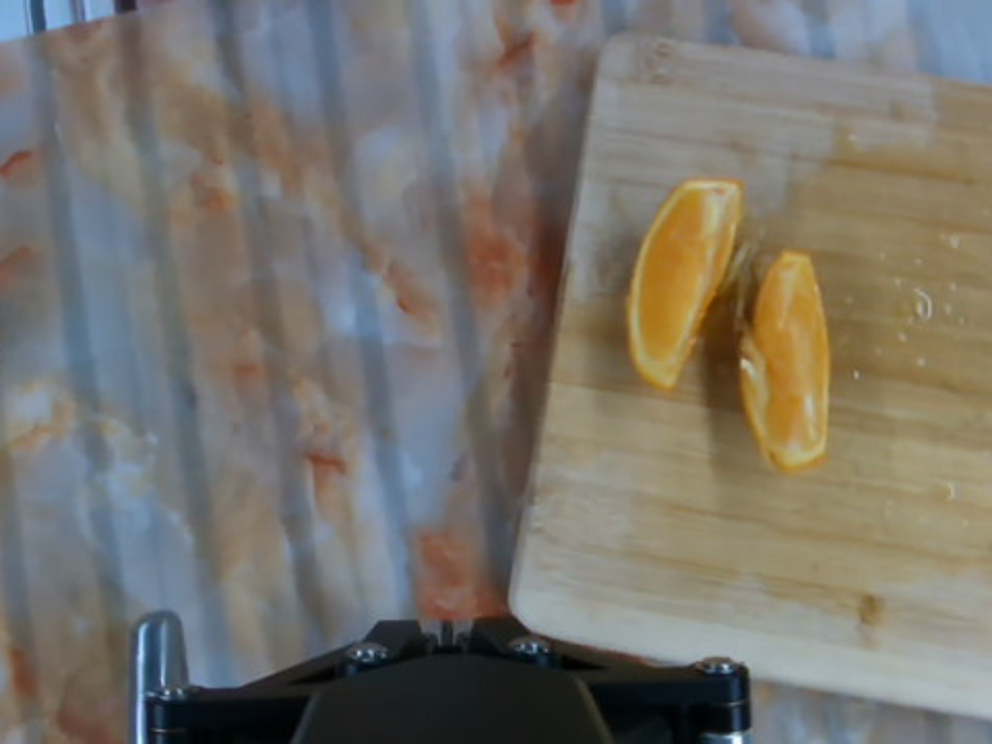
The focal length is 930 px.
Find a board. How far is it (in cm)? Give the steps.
Pixel: (891, 575)
Opposite edges: (806, 685), (905, 75)
Size in the image = √((905 - 806)² + (685 - 75)²) = 618 px
Actual size ≈ 24.0 cm
Distance = focal length × actual size / size in the image = 930 × 24.0 / 618 = 36.1 cm
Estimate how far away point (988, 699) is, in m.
0.351
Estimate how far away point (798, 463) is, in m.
0.334
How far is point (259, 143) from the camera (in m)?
0.391
